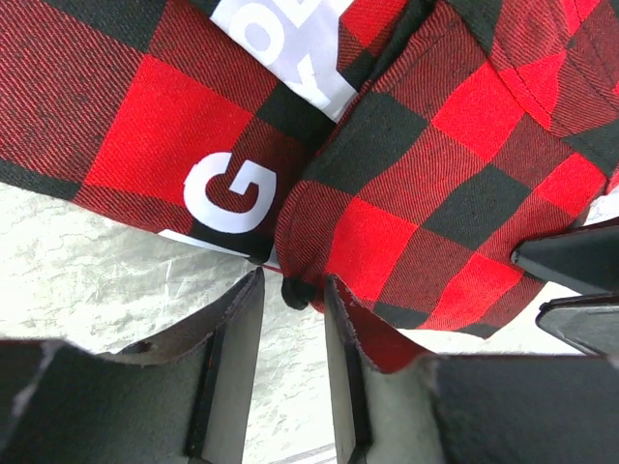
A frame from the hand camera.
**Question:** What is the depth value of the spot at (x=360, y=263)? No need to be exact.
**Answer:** The depth is 16 centimeters.

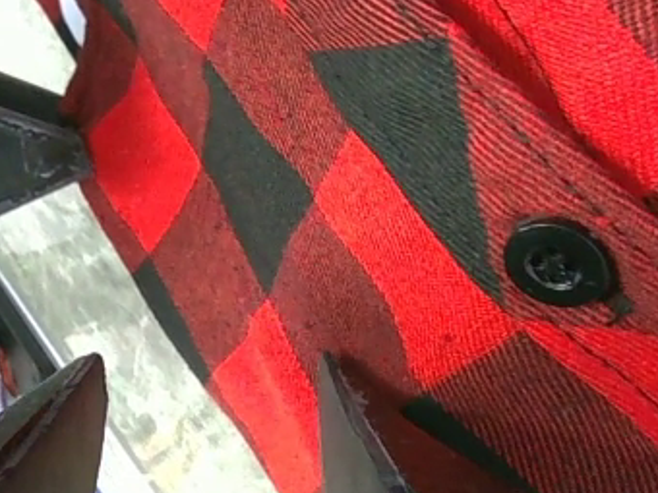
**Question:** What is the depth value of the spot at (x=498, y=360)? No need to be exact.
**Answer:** The depth is 11 centimeters.

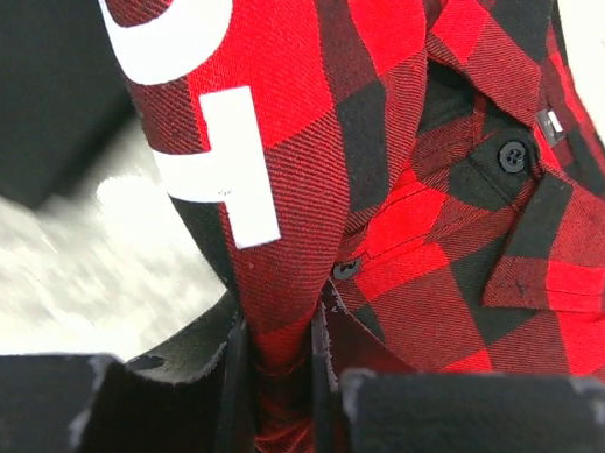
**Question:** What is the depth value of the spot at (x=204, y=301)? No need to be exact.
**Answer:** The depth is 21 centimeters.

